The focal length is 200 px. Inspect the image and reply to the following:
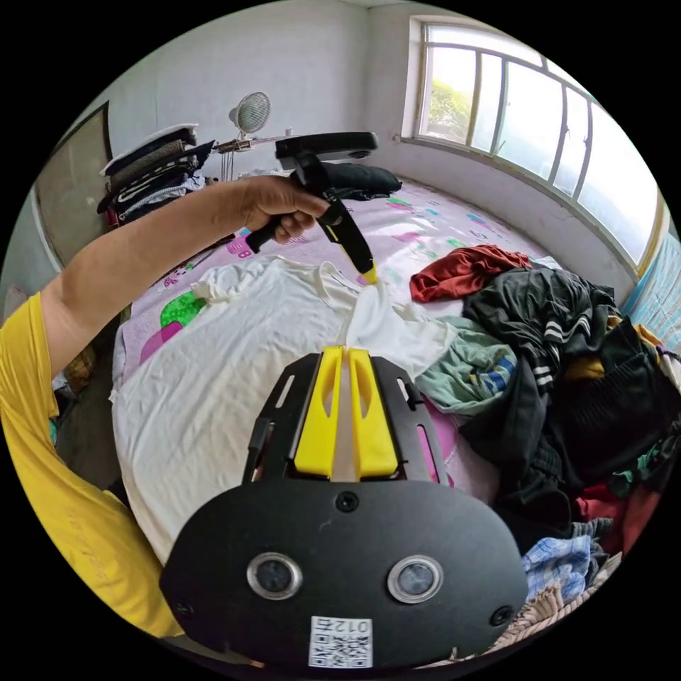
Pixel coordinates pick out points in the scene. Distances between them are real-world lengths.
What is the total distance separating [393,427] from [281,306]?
1.233 ft

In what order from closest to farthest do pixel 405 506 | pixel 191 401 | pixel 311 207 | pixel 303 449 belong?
pixel 405 506 → pixel 303 449 → pixel 311 207 → pixel 191 401

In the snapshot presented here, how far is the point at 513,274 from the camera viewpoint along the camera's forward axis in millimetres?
404

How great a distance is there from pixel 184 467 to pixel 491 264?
835 mm

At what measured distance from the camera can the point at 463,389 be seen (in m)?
0.299

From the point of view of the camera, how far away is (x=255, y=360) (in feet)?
1.069

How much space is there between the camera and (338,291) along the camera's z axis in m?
0.423

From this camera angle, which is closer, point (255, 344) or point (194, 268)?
point (255, 344)

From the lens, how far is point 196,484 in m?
0.198

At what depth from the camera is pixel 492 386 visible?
0.264 metres

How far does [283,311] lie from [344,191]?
2.850ft

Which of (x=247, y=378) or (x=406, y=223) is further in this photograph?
(x=406, y=223)

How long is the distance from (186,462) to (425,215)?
124.2 cm

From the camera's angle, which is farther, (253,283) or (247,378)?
(253,283)

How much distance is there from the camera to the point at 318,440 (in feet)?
0.218

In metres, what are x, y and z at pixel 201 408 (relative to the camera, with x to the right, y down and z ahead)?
(-0.229, 0.100, 0.265)

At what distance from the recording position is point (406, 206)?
89.2cm

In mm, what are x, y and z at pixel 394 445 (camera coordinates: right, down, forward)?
(19, 36, 65)

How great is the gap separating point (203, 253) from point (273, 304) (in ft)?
1.400

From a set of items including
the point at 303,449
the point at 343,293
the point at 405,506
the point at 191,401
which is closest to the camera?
the point at 405,506

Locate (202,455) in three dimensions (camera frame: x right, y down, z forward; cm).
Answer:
(-20.8, 16.1, 22.5)

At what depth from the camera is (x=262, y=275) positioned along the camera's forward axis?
1.476 ft

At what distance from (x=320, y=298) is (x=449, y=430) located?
0.351 metres
